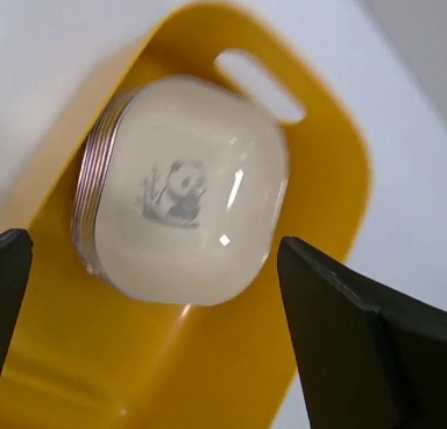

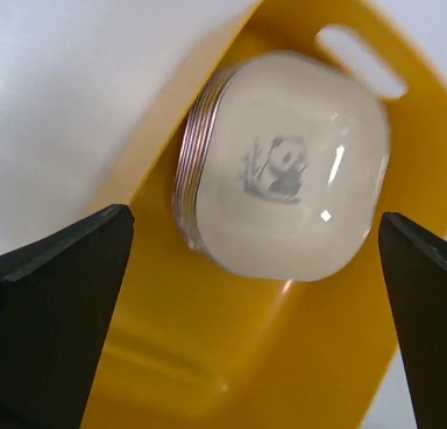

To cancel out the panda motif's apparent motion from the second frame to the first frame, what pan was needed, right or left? Left
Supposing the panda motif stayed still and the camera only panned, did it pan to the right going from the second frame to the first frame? Yes
